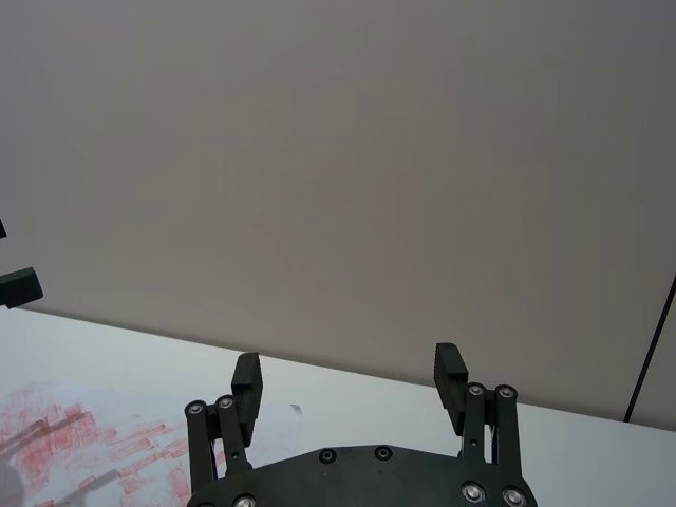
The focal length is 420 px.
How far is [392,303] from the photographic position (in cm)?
41.5

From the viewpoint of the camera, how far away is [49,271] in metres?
0.52

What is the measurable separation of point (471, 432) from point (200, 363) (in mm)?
393

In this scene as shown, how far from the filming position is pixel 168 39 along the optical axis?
356 millimetres

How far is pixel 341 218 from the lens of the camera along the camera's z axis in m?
0.39

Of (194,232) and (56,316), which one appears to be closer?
(194,232)

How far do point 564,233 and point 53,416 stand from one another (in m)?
0.48

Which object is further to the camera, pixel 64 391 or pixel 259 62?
pixel 64 391

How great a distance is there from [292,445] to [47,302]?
15.74 inches

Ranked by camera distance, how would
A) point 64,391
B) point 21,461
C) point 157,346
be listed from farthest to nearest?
point 157,346, point 64,391, point 21,461

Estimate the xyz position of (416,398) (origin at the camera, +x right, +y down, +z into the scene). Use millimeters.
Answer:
(81, 147, 421)

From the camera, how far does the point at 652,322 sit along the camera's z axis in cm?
35.6

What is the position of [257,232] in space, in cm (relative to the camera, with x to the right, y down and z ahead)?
(-8.0, -2.1, 41.8)

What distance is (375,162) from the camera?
357 mm

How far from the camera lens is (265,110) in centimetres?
36.2

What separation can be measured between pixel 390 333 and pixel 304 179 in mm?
180

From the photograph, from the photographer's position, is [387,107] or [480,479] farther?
[387,107]

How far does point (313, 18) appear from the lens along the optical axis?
12.63 inches

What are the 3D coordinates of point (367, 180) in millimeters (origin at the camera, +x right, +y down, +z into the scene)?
(27, -65, 366)

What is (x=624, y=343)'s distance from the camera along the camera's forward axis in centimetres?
37.1

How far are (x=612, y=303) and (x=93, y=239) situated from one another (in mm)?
537

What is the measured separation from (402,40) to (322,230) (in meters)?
0.18

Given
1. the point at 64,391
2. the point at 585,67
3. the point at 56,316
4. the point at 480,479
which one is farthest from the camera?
the point at 56,316
